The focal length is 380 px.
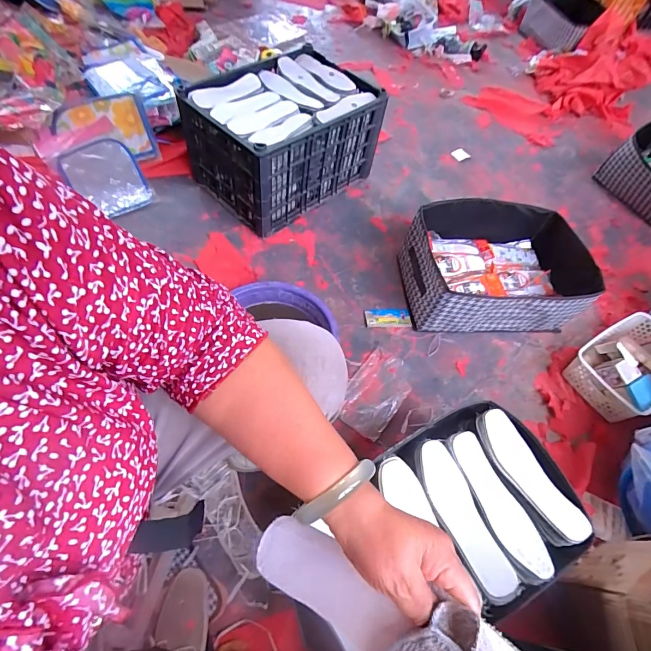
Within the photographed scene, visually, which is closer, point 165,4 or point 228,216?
point 228,216

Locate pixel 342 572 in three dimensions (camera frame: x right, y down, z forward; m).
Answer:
(0.014, 0.206, 0.317)

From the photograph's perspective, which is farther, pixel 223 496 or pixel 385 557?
pixel 223 496

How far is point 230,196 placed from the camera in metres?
1.177

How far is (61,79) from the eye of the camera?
4.566ft

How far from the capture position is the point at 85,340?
0.229 m

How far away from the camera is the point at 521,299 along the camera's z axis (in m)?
0.880

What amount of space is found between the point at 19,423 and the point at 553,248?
4.061ft

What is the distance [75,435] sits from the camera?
223mm

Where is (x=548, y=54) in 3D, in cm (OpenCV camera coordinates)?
(107.6, -130.6, 185.8)

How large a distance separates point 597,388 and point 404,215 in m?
0.735

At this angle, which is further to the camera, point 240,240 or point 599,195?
point 599,195

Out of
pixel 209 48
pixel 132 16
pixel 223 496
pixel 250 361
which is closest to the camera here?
pixel 250 361

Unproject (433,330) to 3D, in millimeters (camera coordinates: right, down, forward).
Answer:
(281, 13, 996)

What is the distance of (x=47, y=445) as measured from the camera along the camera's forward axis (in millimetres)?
209

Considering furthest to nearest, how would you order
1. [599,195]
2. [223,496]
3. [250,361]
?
[599,195]
[223,496]
[250,361]

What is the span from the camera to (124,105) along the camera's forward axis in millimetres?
1234

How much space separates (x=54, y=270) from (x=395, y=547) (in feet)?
0.884

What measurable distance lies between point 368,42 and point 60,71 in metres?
1.477

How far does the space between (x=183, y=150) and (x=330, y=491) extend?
126.6cm

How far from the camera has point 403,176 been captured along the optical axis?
4.466 ft

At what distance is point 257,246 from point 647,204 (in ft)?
4.466

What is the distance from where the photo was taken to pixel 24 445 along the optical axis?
0.199 metres
